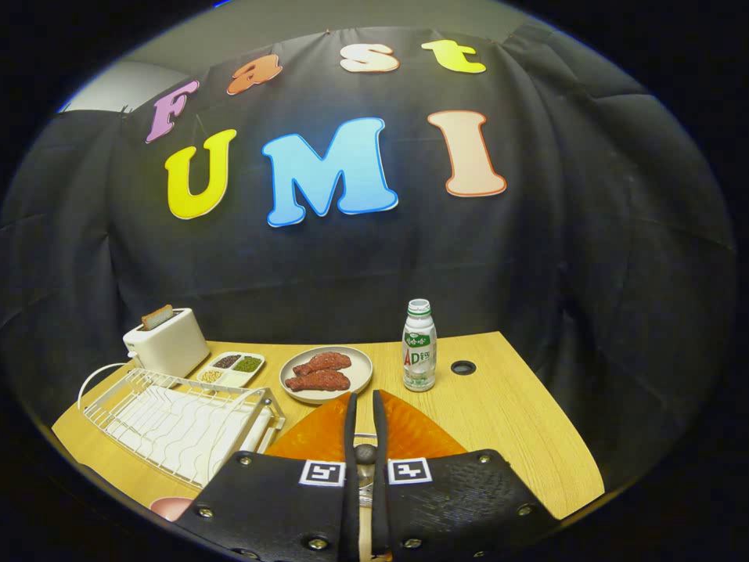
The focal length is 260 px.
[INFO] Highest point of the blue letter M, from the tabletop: 0.652 metres
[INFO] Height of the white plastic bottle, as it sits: 0.199 metres
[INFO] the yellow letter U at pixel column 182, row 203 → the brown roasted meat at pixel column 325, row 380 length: 0.745 metres
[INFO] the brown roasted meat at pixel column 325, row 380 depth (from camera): 0.496 metres
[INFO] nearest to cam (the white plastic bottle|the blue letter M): the white plastic bottle
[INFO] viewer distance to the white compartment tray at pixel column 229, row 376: 0.514 metres
